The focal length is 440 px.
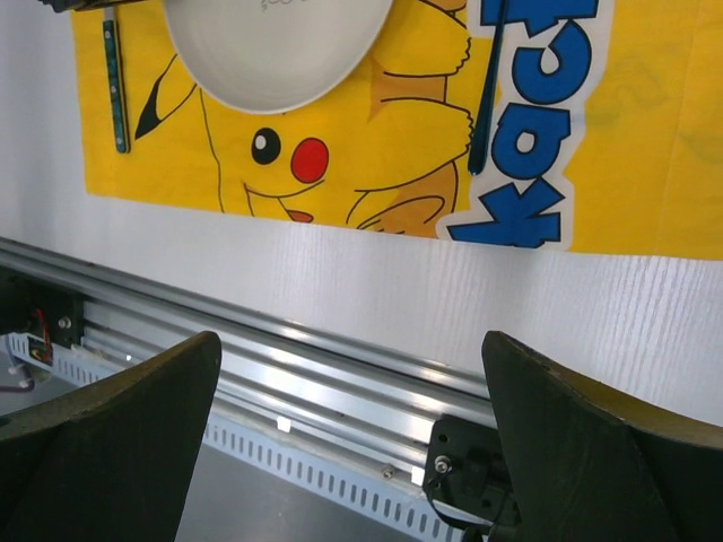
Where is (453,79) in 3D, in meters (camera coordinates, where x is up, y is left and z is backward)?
(0.125, -0.059, -0.282)

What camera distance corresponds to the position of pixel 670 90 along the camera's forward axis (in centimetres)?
23.9

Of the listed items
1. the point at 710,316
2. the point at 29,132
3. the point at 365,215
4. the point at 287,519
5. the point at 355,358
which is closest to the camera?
the point at 710,316

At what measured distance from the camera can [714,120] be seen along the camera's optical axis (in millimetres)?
234

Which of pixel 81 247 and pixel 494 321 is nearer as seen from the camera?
pixel 494 321

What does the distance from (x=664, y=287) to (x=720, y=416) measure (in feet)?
0.271

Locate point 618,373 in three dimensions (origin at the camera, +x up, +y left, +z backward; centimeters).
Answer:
(-6.2, -16.3, -27.7)

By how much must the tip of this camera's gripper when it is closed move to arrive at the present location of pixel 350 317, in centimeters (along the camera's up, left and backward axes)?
(-1.4, 0.5, -20.0)

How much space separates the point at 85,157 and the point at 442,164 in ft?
1.190

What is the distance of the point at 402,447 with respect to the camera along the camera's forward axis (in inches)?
13.71

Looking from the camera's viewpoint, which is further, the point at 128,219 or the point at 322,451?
the point at 128,219

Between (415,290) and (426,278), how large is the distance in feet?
0.042

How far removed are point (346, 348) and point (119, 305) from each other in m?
0.263

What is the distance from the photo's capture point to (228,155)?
36.6cm

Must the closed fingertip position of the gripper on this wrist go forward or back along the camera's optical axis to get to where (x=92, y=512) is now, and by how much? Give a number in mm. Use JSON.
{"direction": "back", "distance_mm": 72}

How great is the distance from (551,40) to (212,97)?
0.839 ft

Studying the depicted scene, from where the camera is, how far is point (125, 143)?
16.08 inches

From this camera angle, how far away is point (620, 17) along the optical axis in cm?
24.1

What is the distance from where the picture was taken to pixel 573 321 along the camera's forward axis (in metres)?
0.284

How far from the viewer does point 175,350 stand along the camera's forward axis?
11.8 centimetres

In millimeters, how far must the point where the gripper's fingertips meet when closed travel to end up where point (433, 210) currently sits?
176

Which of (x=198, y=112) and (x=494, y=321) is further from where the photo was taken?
(x=198, y=112)

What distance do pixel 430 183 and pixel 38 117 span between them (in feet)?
1.404

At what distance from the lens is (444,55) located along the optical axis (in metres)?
0.282

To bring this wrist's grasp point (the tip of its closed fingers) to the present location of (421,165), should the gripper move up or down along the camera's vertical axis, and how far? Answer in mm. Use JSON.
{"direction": "up", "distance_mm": 95}

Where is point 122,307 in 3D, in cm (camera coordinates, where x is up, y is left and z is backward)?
(-3.4, 24.9, -45.8)

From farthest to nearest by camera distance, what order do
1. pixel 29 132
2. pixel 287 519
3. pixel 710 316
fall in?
pixel 29 132, pixel 287 519, pixel 710 316
